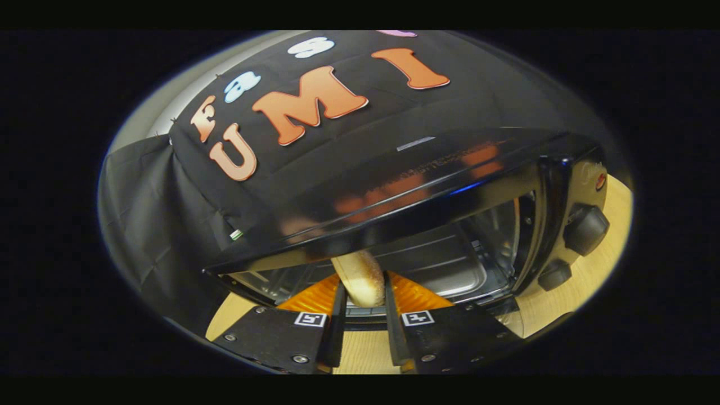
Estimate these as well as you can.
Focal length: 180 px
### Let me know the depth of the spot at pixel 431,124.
around 49 cm

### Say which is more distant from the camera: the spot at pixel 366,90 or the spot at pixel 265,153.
the spot at pixel 265,153

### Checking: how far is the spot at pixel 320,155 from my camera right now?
around 58 cm

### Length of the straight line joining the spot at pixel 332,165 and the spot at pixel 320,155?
around 5 cm

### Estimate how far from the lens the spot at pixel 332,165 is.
around 59 cm

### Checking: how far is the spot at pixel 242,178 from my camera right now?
around 64 cm

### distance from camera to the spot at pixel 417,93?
around 44 cm

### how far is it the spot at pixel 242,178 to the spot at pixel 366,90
around 63 cm

